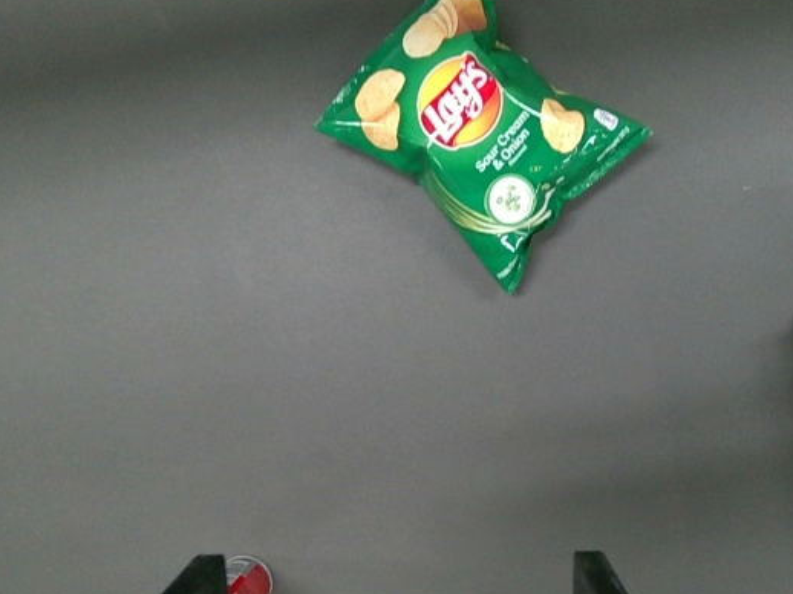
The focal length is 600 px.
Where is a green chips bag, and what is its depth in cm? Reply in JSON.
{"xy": [446, 104], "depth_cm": 45.6}
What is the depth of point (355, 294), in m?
0.528
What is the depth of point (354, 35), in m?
0.503
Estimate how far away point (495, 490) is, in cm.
54.1
